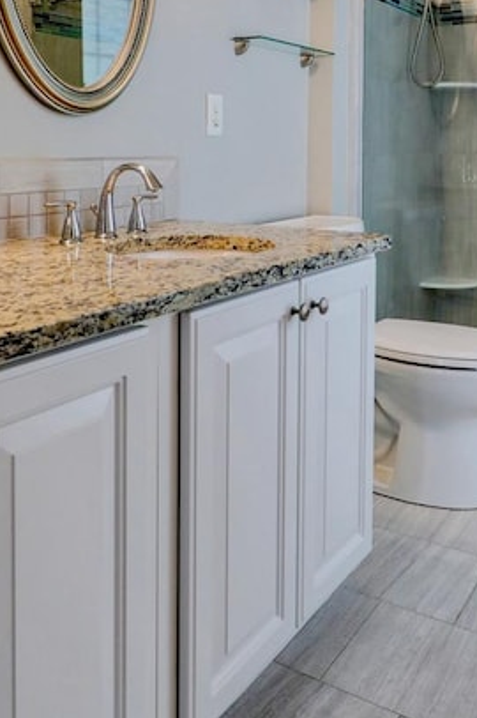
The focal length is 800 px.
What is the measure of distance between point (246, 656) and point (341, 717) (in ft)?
1.05

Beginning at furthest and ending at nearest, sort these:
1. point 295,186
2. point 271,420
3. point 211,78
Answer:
point 295,186
point 211,78
point 271,420

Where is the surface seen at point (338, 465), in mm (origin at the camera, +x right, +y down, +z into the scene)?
(193, 194, 1675)

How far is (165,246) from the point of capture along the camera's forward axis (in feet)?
5.44

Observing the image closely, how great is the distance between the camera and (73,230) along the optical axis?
1538 mm

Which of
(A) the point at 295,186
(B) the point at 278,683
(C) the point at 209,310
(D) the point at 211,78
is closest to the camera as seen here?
(C) the point at 209,310

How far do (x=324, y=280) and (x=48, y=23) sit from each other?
750 mm

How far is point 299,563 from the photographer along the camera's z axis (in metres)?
1.56

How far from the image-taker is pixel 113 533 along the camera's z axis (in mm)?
1062

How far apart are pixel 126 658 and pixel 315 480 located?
55 centimetres

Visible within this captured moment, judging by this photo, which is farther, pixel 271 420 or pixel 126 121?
pixel 126 121

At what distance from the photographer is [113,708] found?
1131mm

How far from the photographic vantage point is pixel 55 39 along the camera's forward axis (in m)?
1.51

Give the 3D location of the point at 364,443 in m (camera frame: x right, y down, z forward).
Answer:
(0.26, 0.16, 1.78)

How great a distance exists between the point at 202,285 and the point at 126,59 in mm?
852

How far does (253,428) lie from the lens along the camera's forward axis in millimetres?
1336

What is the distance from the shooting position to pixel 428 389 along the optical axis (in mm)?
2324

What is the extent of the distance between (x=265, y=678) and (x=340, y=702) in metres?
0.15

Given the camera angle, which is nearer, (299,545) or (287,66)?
(299,545)

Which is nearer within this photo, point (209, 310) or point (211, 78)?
point (209, 310)

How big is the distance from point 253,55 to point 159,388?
1421mm

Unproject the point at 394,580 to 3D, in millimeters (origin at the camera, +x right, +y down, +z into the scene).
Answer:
(364, 498, 2077)

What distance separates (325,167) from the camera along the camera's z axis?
8.37ft
